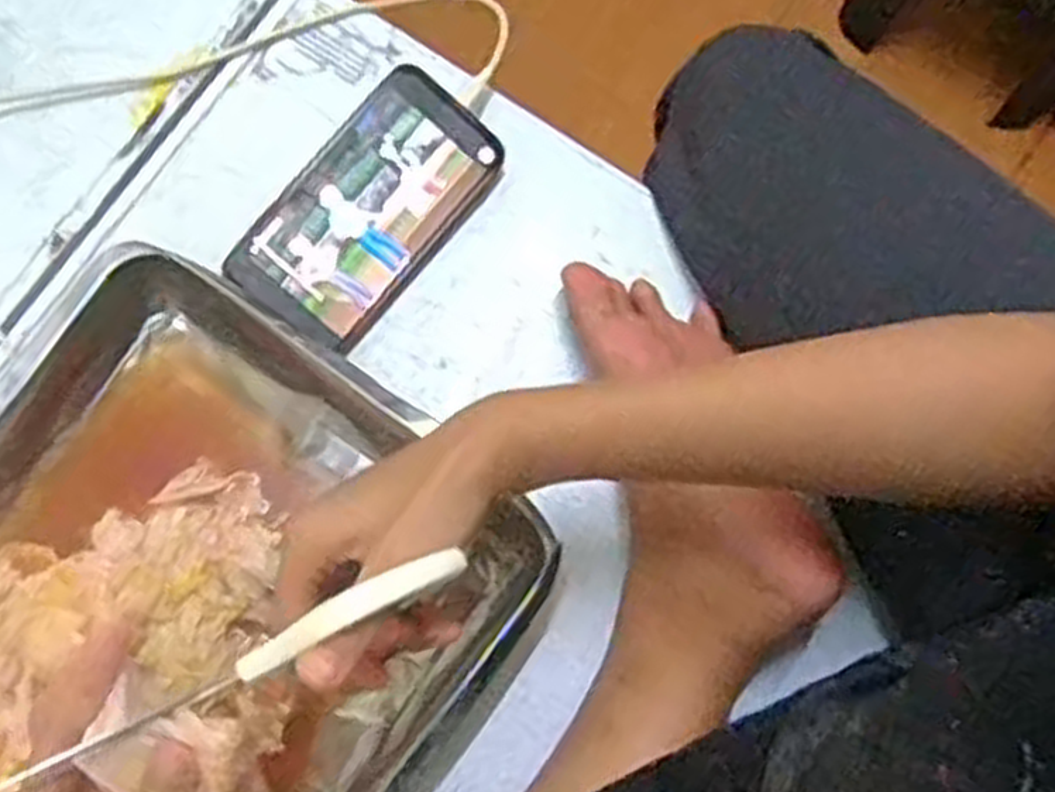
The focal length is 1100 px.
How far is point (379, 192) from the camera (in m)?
0.611
